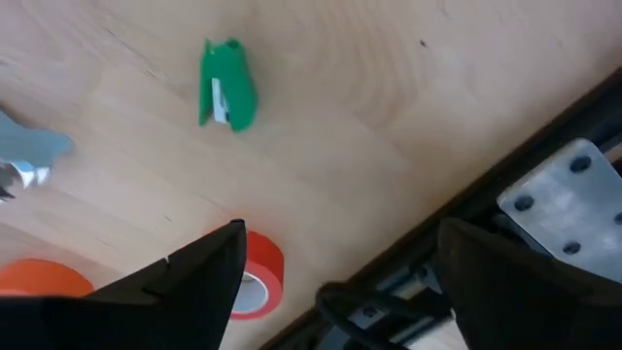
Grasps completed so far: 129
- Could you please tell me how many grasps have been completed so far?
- 129 grasps have been completed so far.
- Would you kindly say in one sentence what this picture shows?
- The picture shows a robot gripper's view of a light wooden surface with a few small colourful items on it and a dark rail with a metal plate to the right.
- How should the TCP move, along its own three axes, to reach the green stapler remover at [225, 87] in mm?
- Left 48 millimeters / up 44 millimeters / forward 46 millimeters
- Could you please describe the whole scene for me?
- A pale wooden surface holds a small green object that looks like a staple remover, a blue-grey object with shiny metal parts at the left edge, a red roll that looks like tape, and a rounded orange object at the lower left. Two black gripper fingers reach in from the bottom of the view. On the right, a dark rail runs diagonally beside a silver metal plate with dark holes or bolts.
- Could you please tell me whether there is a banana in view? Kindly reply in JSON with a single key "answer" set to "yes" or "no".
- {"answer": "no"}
